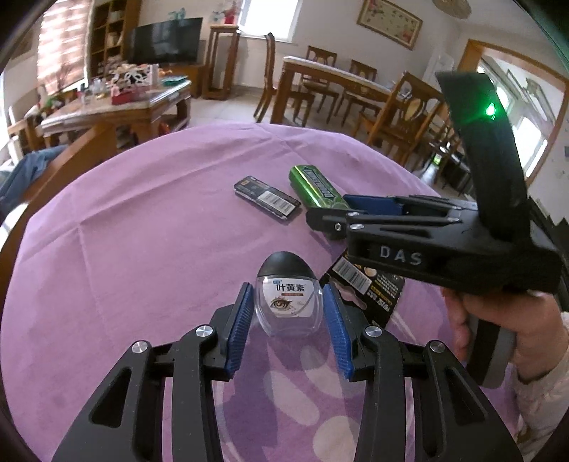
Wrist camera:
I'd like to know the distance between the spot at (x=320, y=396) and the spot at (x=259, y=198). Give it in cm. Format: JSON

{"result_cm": 16.6}

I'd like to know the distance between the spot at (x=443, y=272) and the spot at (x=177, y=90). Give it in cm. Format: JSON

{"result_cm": 198.2}

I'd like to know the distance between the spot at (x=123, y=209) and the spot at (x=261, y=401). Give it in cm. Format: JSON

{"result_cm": 18.9}

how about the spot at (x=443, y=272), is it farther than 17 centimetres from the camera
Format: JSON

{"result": false}

